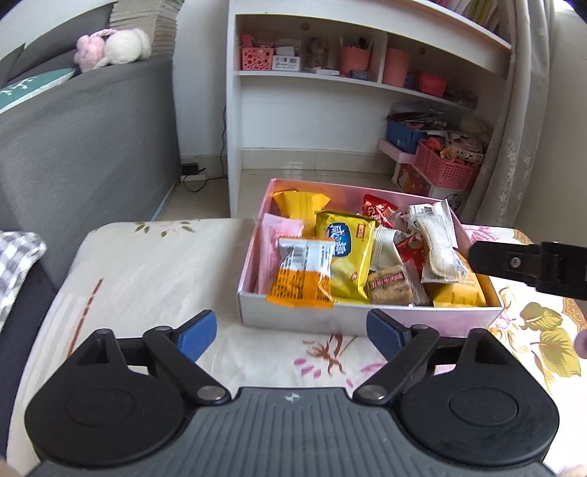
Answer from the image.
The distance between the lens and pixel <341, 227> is two hundred forty-nine millimetres.
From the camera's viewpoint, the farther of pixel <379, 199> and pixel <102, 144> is pixel <102, 144>.
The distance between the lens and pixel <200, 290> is two hundred fifty-nine millimetres.
